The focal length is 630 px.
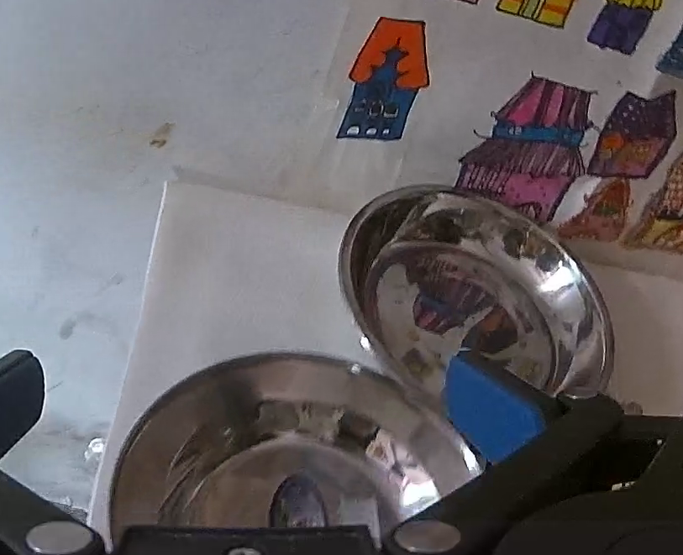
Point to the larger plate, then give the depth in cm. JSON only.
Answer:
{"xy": [480, 290], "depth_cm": 36.1}

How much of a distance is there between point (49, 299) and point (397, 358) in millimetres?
303

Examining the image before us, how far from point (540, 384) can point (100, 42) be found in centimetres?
30.3

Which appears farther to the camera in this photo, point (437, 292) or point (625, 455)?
point (437, 292)

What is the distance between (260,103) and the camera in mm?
338

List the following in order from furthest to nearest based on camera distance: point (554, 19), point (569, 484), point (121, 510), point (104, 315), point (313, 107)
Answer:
1. point (104, 315)
2. point (313, 107)
3. point (554, 19)
4. point (121, 510)
5. point (569, 484)

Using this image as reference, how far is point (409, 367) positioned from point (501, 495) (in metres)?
0.225

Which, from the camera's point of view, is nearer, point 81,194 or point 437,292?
point 437,292

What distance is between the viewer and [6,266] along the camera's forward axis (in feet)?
1.425

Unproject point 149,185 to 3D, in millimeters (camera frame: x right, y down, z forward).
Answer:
(-120, -57, 379)

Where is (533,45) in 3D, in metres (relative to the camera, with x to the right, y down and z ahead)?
(0.107, -0.121, 0.314)

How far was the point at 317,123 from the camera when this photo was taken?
0.349 metres

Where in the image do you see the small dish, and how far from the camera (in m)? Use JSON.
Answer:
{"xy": [281, 442], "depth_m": 0.275}

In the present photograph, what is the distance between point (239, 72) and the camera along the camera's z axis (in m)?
0.323

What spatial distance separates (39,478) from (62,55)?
610 mm

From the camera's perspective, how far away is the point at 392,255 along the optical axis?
13.55 inches

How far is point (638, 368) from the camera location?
36.9 cm

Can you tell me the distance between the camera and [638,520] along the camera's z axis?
2.52 inches

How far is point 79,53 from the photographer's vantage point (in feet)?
1.015
